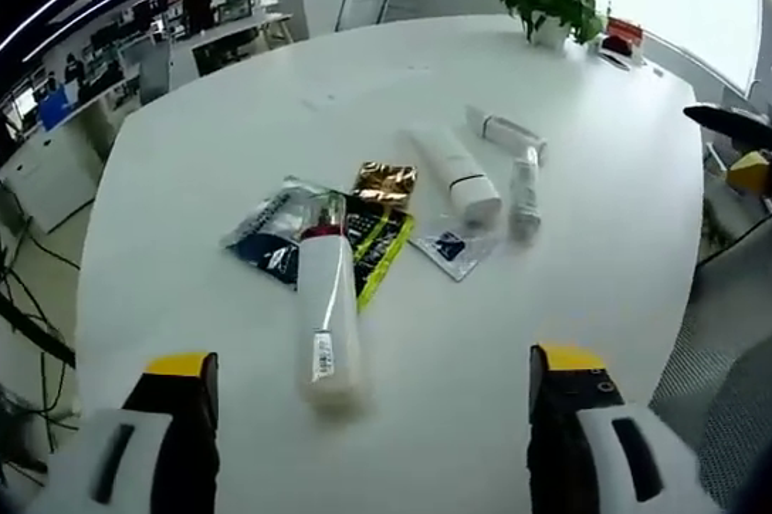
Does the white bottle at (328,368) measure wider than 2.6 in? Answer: Nope
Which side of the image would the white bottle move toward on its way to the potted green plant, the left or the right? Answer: Right
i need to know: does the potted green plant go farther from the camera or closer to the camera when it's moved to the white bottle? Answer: Closer
